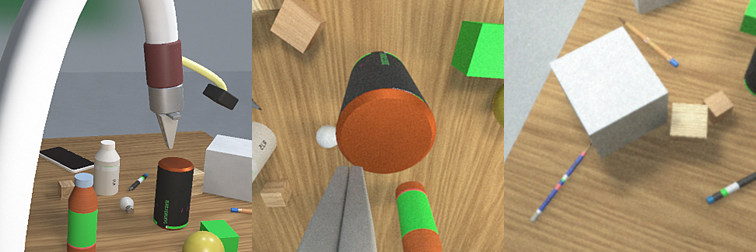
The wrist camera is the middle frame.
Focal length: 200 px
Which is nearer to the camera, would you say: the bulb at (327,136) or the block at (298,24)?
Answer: the block
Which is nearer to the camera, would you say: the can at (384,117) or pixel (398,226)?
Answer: the can at (384,117)
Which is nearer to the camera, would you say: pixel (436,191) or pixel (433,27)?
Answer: pixel (433,27)
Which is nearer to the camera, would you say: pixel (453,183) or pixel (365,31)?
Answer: pixel (365,31)
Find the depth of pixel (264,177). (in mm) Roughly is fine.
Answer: 305 mm
